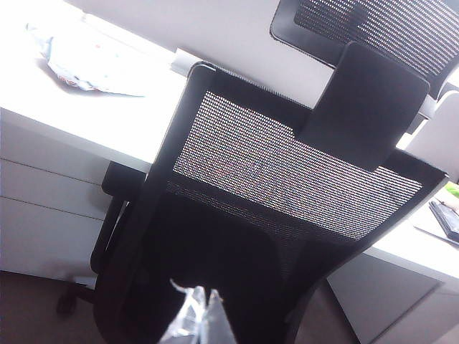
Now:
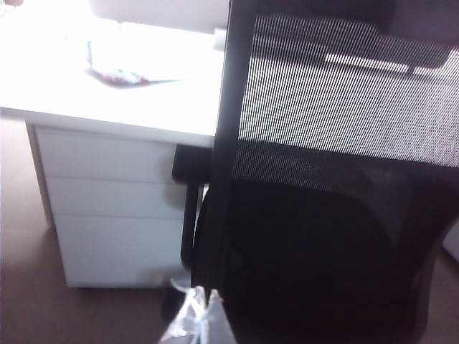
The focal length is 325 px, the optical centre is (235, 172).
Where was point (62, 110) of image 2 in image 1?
[10, 104]
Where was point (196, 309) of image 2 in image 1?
on the gripper
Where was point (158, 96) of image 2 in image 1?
[108, 109]
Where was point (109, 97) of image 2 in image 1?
[59, 99]
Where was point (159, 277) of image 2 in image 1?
[62, 271]
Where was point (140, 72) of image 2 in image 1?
[95, 83]
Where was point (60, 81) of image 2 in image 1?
[12, 69]
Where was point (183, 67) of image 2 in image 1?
[138, 85]
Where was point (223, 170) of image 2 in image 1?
[151, 197]
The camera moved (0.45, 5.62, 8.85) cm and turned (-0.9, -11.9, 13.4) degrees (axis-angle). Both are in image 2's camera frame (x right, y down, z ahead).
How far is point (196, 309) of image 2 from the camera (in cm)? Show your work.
Same point in image 1: it moves with the camera, so can't triangulate
Estimated depth ≈ 8.8 cm
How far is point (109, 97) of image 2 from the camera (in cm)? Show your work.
Same point in image 1: (59, 99)
Lens distortion: small
With the camera's turn undone = (59, 99) rotated by (0.9, 11.9, -13.4) degrees = (126, 132)
Parallax in y = 132 − 97 = 35 px
Pixels from centre = 132 − 172 = -40 px
Depth = (focal length × move down − pixels from centre × move ahead) ÷ parallax = (325 × 5.62 − (-40) × 8.85) ÷ 35 = (1826.5 − (-354)) ÷ 35 = 2180.5 ÷ 35 = 62.3 cm
